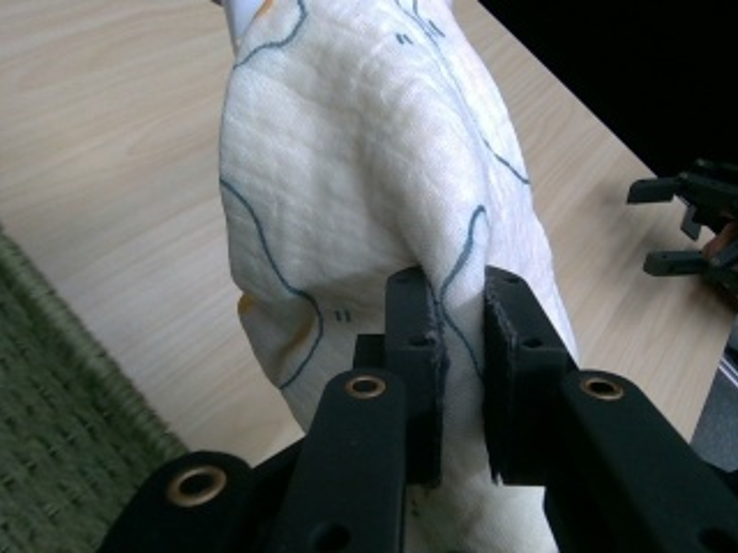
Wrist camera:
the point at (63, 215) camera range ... 289 millimeters
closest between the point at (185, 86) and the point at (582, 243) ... the point at (185, 86)
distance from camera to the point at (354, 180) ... 91 millimeters
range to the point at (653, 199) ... 418 millimeters
